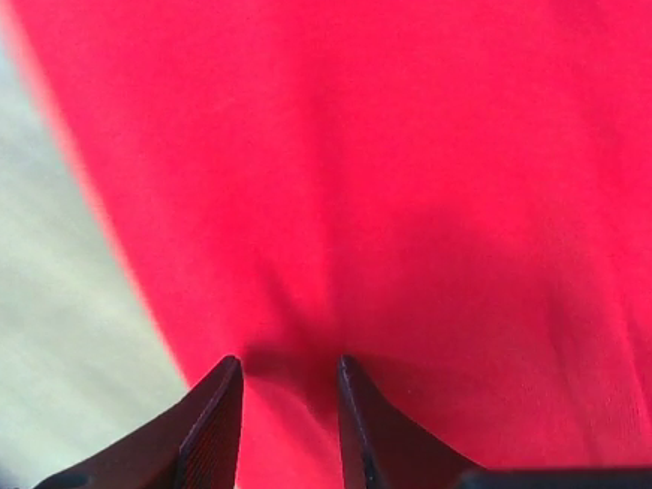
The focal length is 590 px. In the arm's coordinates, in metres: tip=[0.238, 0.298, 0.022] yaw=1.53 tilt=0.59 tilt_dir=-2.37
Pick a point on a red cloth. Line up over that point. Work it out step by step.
Red cloth: at (467, 160)
Spot straight below the gripper: (297, 356)
Offset right in the picture: about 0.039 m
Offset up in the picture: about 0.057 m
Picture right, in the arm's axes = (cos(yaw), sin(yaw)) = (cos(1.53), sin(1.53)) = (0.041, 0.999)
Picture up, in the arm's axes = (-sin(yaw), cos(yaw)) = (-0.999, 0.041)
Move = offset right * picture right + offset up * picture up = 0.039 * (0.041, 0.999) + 0.057 * (-0.999, 0.041) = (-0.055, 0.041) m
New position = tip + move = (0.238, 0.298) + (-0.055, 0.041) = (0.183, 0.339) m
Distance to move = sqrt((-0.055)^2 + 0.041^2) = 0.069 m
Lined up to begin with (within 0.02 m)? 0.069 >= 0.02, so no
